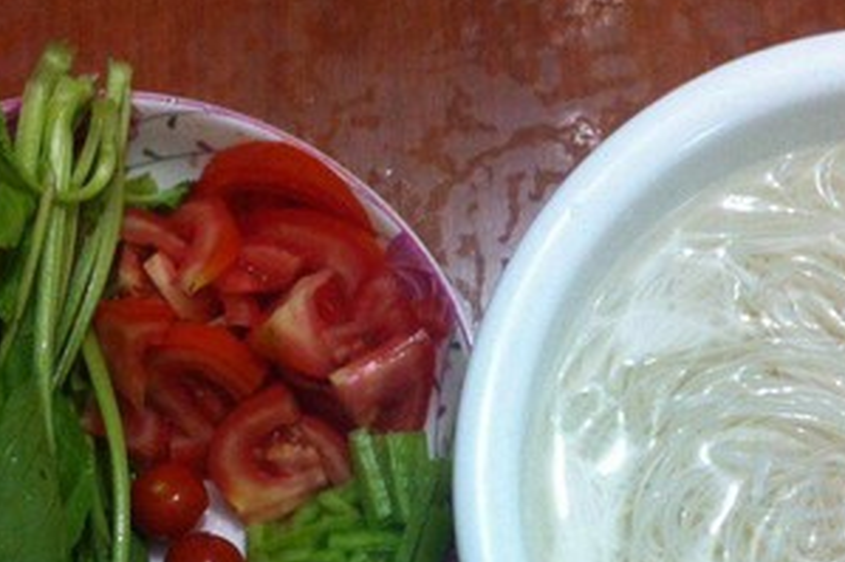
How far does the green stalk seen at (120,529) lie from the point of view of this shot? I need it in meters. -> 0.51 m.
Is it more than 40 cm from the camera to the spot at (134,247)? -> Yes.
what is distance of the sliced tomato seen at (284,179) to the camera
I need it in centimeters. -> 53 cm.
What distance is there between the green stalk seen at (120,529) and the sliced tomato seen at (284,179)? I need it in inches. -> 5 in.
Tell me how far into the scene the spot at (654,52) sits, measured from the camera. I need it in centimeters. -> 59 cm.
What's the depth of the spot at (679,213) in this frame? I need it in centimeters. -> 48 cm.
